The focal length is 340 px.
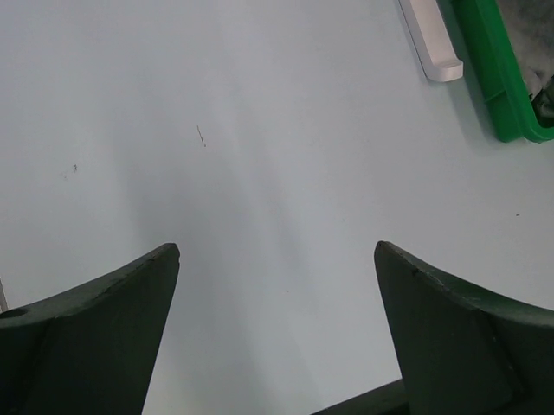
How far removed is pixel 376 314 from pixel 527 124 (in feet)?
0.784

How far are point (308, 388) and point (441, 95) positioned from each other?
1.151 ft

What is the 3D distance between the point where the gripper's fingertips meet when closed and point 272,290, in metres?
0.212

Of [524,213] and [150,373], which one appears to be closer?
[150,373]

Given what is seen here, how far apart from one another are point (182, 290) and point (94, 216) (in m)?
0.119

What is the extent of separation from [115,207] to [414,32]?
0.384m

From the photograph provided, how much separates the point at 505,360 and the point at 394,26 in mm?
414

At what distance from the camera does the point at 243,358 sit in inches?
13.29

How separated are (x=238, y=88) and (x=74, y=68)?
183mm

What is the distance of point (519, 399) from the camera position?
0.210 feet

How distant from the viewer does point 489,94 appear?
37.6cm

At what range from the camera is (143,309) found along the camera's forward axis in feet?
0.357

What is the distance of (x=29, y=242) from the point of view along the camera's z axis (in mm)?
340

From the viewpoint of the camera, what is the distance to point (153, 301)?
0.384ft

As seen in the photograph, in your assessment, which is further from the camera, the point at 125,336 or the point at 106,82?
the point at 106,82

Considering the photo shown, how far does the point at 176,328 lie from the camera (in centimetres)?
33.7

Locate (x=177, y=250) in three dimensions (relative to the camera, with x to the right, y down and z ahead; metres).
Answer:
(-0.047, 0.021, 0.147)

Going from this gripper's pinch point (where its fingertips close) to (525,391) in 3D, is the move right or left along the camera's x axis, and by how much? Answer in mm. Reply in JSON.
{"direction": "right", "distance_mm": 47}

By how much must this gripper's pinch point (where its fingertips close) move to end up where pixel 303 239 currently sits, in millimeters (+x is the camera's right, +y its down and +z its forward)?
(23, 21, 208)

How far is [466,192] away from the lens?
37.1 cm

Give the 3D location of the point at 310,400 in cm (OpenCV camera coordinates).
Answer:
(2.7, 20.3, 33.8)

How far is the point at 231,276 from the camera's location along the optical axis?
0.347 m

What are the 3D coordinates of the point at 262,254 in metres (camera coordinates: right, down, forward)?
(-0.022, 0.055, 0.352)

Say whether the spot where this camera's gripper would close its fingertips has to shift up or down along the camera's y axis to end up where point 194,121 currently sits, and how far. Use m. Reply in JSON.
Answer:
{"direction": "up", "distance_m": 0.106}
